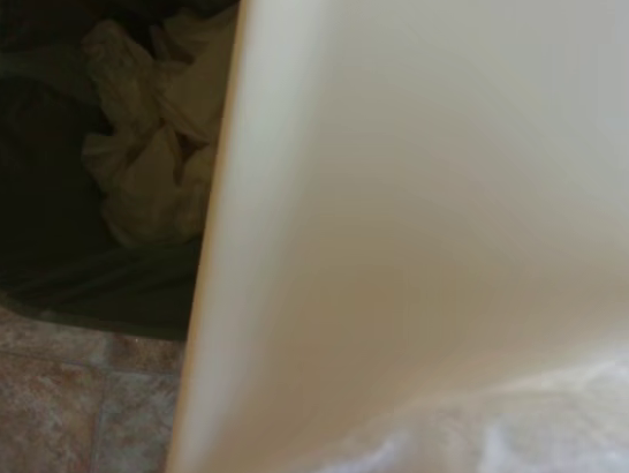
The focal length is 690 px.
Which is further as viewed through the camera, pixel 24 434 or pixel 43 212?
pixel 24 434

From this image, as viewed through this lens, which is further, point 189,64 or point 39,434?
point 39,434

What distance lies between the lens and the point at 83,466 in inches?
39.66

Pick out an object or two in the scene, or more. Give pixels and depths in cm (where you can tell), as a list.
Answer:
- trash bin (54, 280): 64.4 cm
- tissue (470, 466)

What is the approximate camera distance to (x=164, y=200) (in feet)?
2.701

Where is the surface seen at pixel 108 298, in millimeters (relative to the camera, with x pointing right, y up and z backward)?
(-189, -57, -642)

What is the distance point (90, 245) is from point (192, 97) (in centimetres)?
19.5

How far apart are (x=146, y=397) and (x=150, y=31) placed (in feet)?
1.663

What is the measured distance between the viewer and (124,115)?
0.778 meters

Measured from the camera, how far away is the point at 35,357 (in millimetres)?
997

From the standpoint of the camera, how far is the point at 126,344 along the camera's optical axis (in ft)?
3.276

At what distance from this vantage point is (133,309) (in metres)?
0.627

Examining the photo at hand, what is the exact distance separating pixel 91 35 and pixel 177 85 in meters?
0.099

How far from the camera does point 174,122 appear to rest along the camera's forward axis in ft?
2.603

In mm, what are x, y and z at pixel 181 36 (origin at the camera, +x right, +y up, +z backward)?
(-151, 227, -797)

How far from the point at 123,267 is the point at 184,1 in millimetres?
302

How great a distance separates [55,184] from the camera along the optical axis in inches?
28.33
